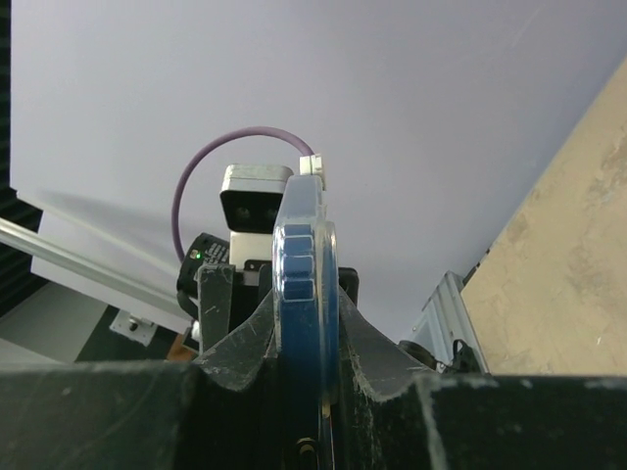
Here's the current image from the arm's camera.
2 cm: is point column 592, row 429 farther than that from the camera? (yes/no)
yes
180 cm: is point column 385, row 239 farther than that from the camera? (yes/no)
no
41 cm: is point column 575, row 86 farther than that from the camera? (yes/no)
yes
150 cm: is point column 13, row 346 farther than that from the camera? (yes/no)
yes
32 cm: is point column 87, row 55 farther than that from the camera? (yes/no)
yes
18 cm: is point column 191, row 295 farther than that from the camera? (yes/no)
yes
